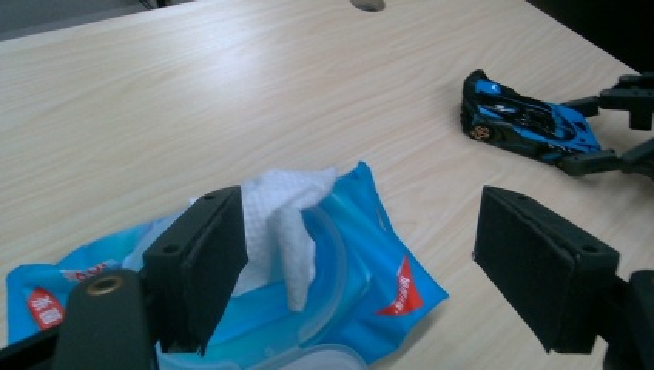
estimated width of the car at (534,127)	2.3 in.
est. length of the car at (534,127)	5.1 in.
